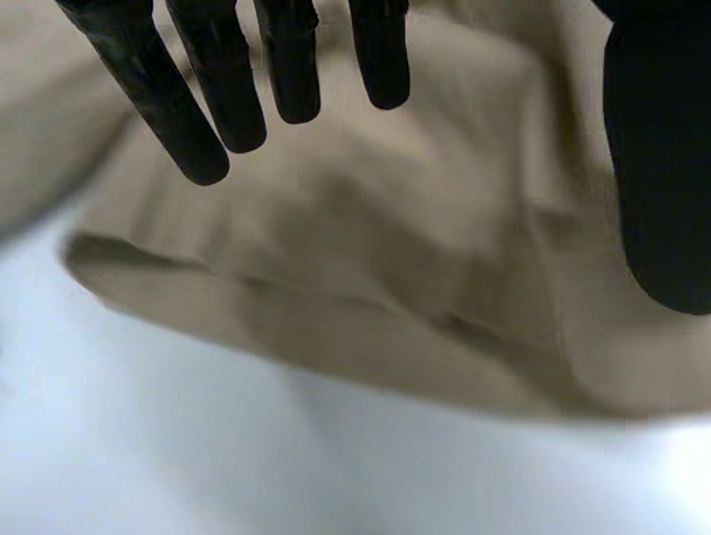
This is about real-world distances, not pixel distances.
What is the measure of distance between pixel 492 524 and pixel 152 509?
0.128 m

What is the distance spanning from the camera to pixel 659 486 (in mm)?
189

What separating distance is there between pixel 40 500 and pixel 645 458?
234mm

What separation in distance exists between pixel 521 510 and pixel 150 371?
0.161 m

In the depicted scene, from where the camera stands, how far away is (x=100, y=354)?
0.799 feet

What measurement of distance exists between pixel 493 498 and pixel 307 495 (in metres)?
0.069

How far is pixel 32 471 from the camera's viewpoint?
0.223m

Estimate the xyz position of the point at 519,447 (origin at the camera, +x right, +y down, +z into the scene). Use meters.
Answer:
(0.063, 0.069, 0.201)

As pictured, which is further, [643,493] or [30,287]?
[30,287]

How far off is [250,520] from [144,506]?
0.137 feet

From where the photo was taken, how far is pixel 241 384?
0.224m

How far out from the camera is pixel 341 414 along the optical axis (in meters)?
0.211

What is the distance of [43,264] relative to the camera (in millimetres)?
268

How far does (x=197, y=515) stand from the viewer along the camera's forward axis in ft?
0.671

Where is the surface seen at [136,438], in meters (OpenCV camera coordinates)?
(-0.089, 0.069, 0.222)

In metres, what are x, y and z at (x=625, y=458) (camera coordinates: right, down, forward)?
(0.101, 0.072, 0.195)

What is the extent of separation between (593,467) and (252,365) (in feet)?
0.459

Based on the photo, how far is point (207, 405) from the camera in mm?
223

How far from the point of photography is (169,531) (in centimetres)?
20.4
